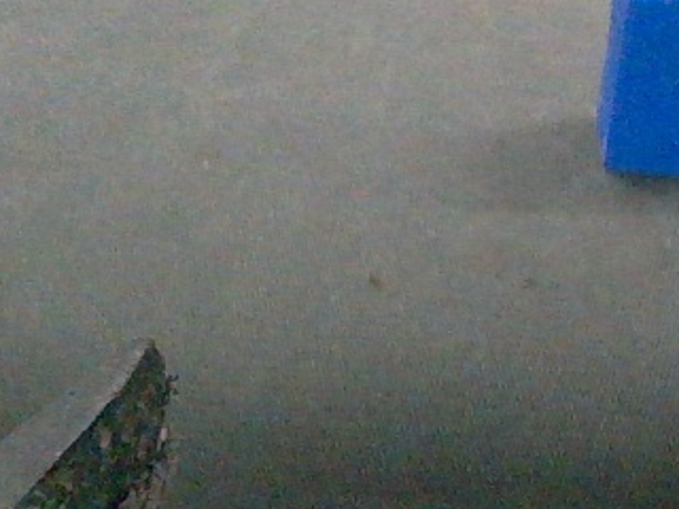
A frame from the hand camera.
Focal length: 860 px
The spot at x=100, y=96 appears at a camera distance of 14.9 inches.
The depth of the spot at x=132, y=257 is 11.2 inches.
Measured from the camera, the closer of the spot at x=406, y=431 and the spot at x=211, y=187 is the spot at x=406, y=431.
